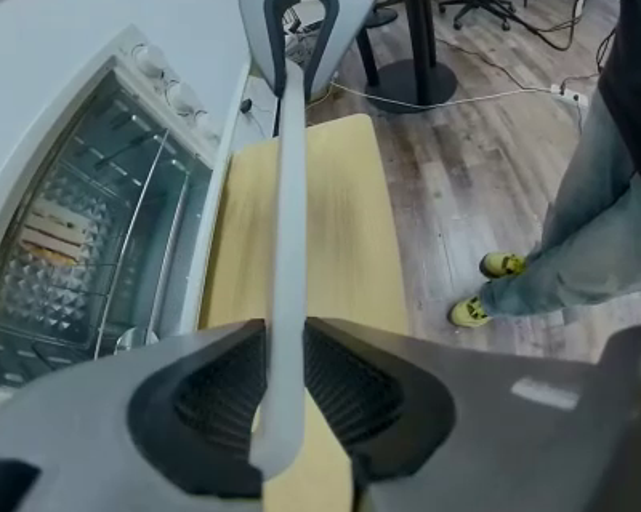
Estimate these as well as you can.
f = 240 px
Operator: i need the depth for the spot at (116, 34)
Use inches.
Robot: About 5.3in.
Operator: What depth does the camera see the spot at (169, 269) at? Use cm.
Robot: That's 30.7cm.
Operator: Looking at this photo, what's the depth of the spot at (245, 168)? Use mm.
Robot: About 381mm.
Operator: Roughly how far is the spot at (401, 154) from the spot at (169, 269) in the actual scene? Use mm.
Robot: I'd say 1160mm.
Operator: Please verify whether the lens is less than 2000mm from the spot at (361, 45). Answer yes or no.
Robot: Yes.
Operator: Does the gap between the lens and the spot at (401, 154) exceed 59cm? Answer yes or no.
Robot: Yes.
